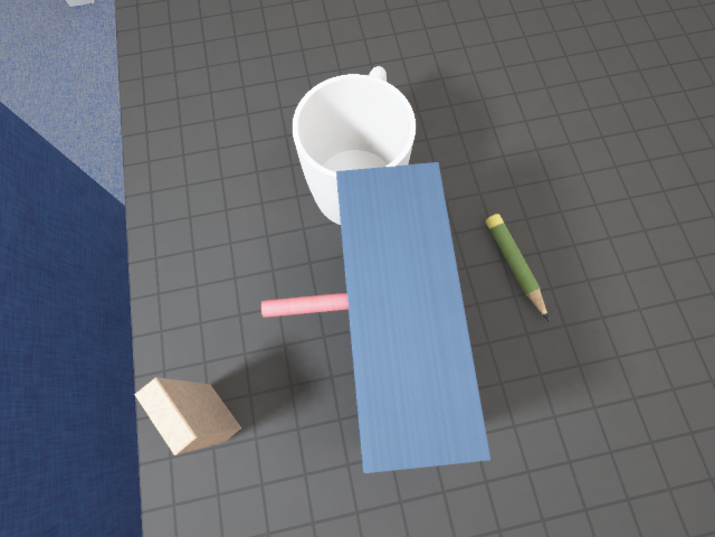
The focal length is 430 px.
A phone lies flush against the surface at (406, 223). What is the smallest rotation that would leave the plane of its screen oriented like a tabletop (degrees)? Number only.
0

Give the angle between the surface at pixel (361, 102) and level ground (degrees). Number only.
89

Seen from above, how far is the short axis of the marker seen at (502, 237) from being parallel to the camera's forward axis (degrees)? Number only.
68

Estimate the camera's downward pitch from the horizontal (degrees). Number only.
72

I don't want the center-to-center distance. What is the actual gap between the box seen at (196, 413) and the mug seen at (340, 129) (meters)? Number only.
0.15

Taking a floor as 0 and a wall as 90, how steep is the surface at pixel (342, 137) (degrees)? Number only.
85

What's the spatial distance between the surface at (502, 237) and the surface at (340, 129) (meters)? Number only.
0.15

